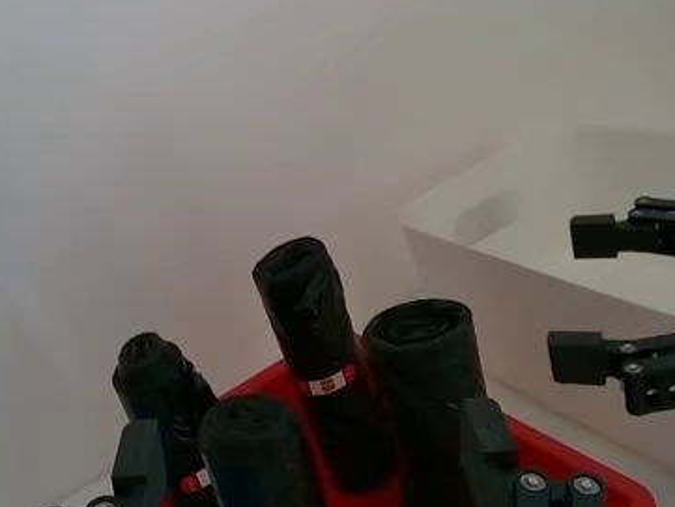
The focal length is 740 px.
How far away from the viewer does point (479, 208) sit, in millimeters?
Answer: I'd say 599 mm.
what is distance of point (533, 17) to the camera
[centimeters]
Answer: Close to 67.3 cm.
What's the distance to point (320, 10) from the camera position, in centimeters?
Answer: It's 55.2 cm away.
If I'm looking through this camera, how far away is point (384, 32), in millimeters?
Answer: Depth: 589 mm.
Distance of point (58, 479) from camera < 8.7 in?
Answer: no
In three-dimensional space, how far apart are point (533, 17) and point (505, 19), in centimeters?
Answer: Just about 3.5 cm.
